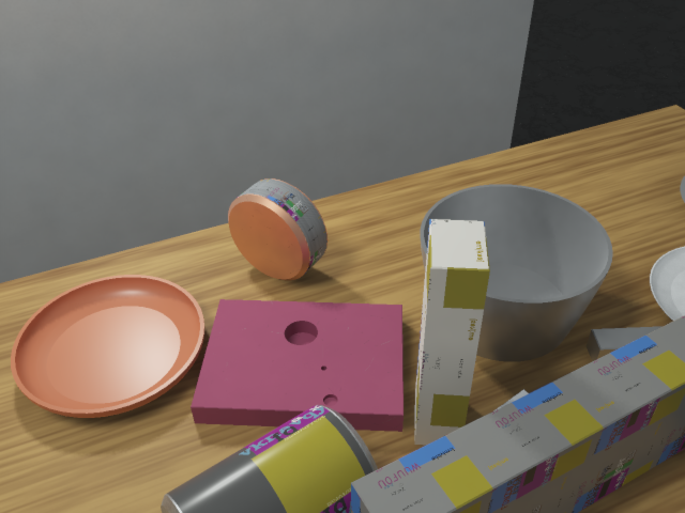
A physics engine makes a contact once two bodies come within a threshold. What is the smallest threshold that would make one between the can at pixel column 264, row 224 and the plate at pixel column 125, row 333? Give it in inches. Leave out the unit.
2.5

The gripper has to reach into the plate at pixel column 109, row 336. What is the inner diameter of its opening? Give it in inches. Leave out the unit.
5.4

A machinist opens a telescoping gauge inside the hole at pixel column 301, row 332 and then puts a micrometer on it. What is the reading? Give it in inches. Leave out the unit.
1.0

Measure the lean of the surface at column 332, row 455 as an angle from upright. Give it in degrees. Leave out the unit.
70

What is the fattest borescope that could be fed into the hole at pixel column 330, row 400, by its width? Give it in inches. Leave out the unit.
0.4

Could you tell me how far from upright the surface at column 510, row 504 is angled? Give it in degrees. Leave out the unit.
0

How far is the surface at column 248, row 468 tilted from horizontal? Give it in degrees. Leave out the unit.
11

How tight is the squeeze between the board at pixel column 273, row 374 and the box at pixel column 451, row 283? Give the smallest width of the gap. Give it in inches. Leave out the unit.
0.3

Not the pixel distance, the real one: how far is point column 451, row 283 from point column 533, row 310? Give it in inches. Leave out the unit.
4.8

